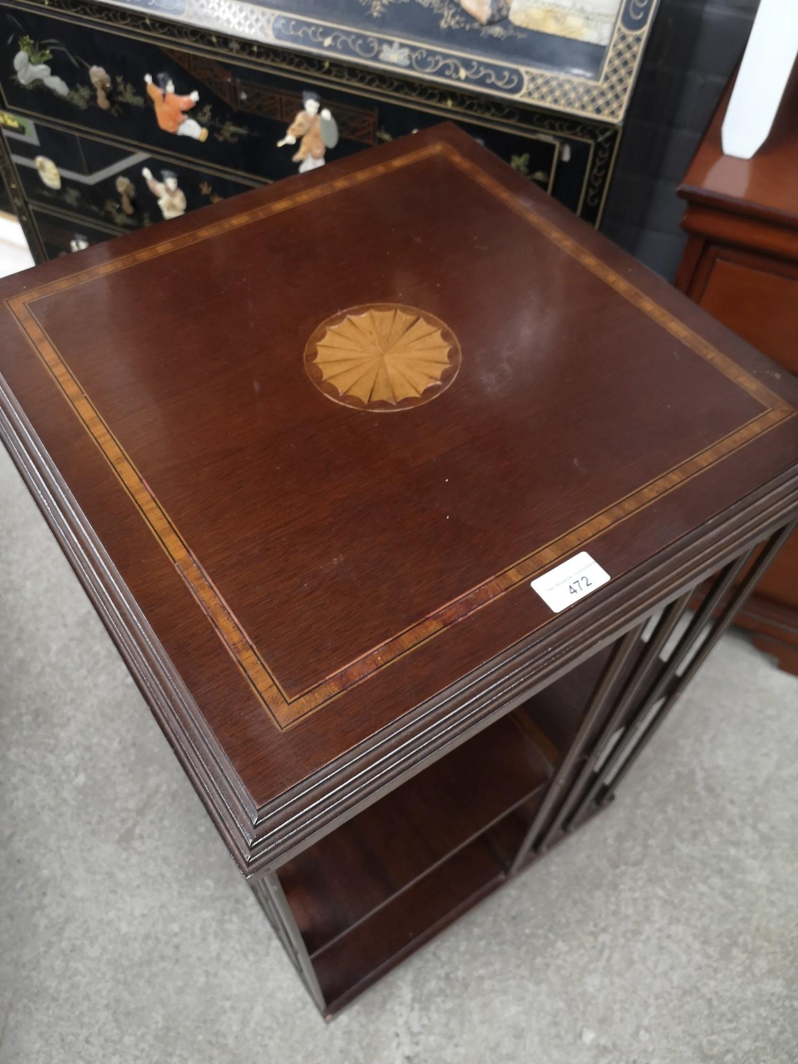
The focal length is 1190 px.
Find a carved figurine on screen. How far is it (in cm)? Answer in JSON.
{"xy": [310, 133], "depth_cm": 135.6}
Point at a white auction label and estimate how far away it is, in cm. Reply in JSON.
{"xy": [569, 581], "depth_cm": 84.6}
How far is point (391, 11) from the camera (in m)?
1.224
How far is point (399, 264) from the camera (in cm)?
102.5
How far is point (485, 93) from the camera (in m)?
1.228
